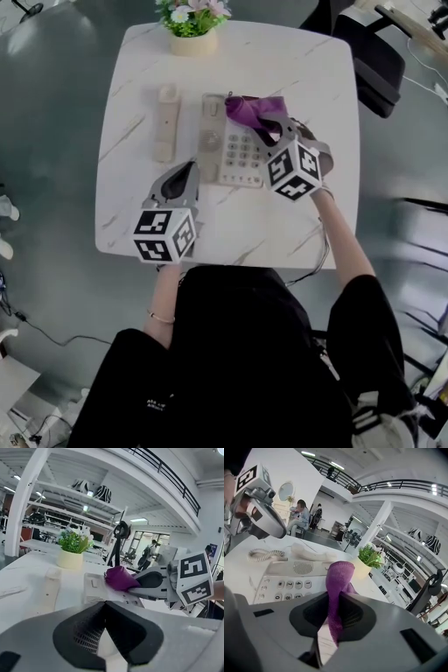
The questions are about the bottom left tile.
gripper aperture needed for the cloth seen at 120,578? Answer in a sentence.
Answer:
The width of the cloth seen at 120,578 is 7.7 cm.
What's the depth to the cloth seen at 120,578? Answer in a sentence.
Answer:
The distance from the camera to the cloth seen at 120,578 is 22.9 cm.
